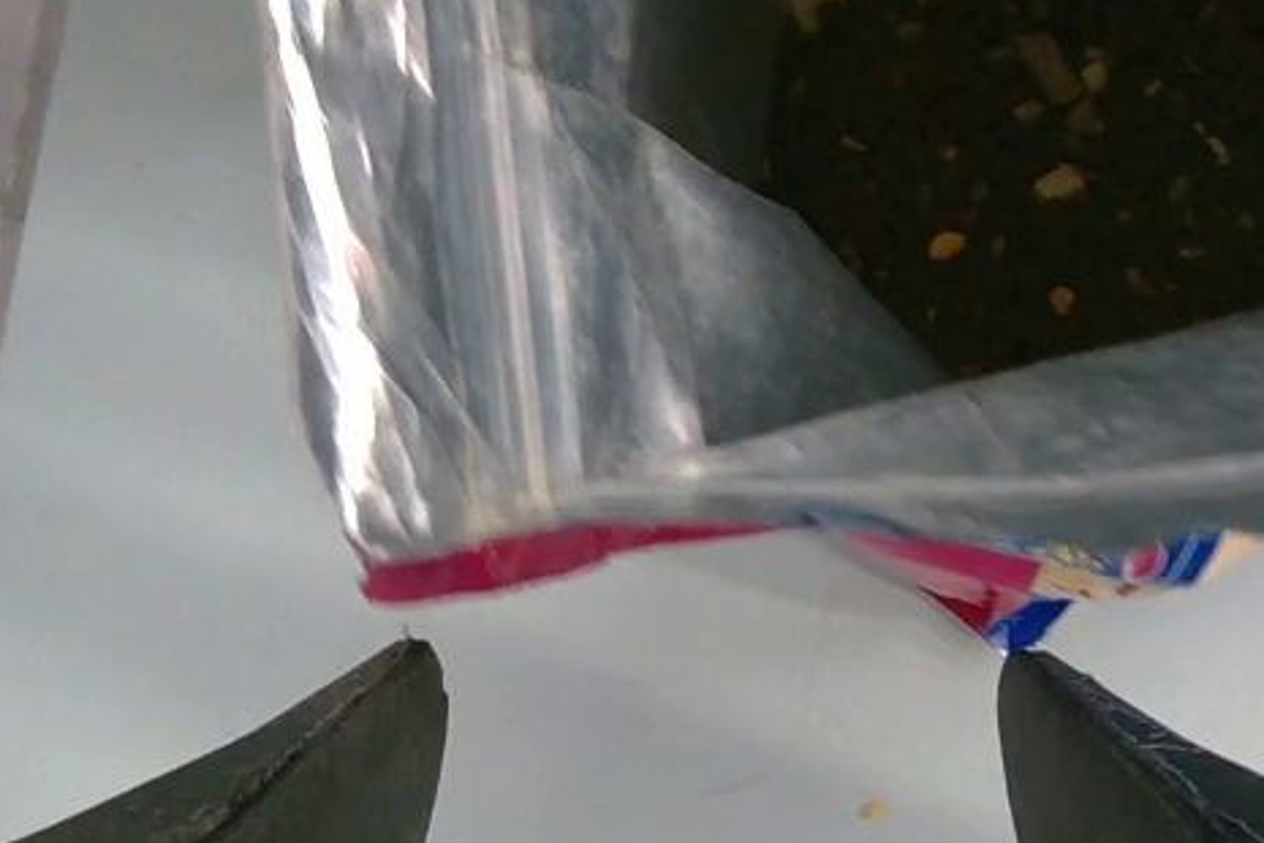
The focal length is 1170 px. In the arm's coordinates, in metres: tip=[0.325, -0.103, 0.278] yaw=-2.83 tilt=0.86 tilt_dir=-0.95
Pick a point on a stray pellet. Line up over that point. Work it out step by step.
Stray pellet: pixel (876, 809)
Where the gripper would land: (976, 534)
Error right in the picture ≈ -0.034 m
Error up in the picture ≈ -0.099 m
Picture right, in the arm's axes = (cos(yaw), sin(yaw)) = (cos(-2.83), sin(-2.83)) = (-0.952, -0.307)
Picture up, in the arm's axes = (-sin(yaw), cos(yaw)) = (0.307, -0.952)
Move = error right × picture right + error up × picture up = -0.034 × (-0.952, -0.307) + (-0.099) × (0.307, -0.952) = (0.002, 0.105) m
Target = tip + move = (0.325, -0.103) + (0.002, 0.105) = (0.327, 0.002) m
Length of the move = √(0.002² + 0.105²) = 0.105 m
Lined up before the move (within 0.02 m)? 0.105 ≥ 0.02, so no
